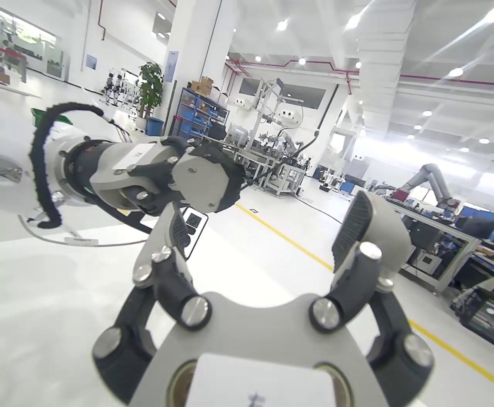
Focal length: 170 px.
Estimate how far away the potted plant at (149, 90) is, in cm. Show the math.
Real size ≈ 135.2 cm
Endpoints: (148, 115), (152, 62)
Size in pixels = sqrt((152 - 148)^2 + (115 - 62)^2) = 53 px
Distance from the camera = focal length * real size / size in pixels = 170 * 135.2 / 53 = 433.7 cm
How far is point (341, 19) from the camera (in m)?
3.975
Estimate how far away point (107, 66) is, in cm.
507.1
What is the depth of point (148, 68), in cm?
447.3
